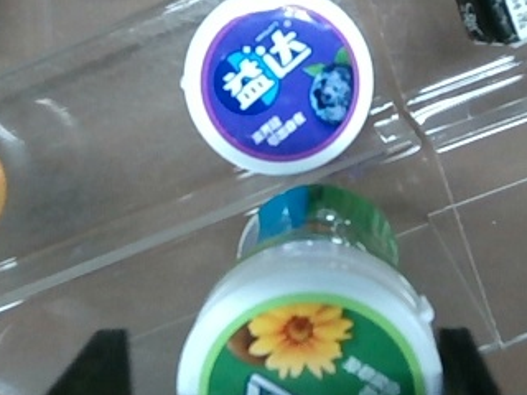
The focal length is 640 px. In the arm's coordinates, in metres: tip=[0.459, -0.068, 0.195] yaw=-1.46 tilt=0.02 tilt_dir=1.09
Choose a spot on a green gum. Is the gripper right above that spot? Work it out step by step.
Green gum: pixel (308, 387)
Going straight down, the gripper lands at: (288, 343)
Error right in the image ~ 0.007 m
Error up in the image ~ 0.004 m
Image right, in the arm's axes = (cos(yaw), sin(yaw)) = (cos(-1.46), sin(-1.46)) = (0.111, -0.994)
Image up, in the arm's axes = (-sin(yaw), cos(yaw)) = (0.994, 0.111)
Move = error right * image right + error up * image up = 0.007 * (0.111, -0.994) + 0.004 * (0.994, 0.111) = (0.005, -0.007) m
Target = tip + move = (0.459, -0.068) + (0.005, -0.007) = (0.464, -0.075) m
Length of the move = sqrt(0.005**2 + (-0.007)**2) = 0.009 m
Lined up (within 0.02 m)? 0.009 < 0.02, so yes
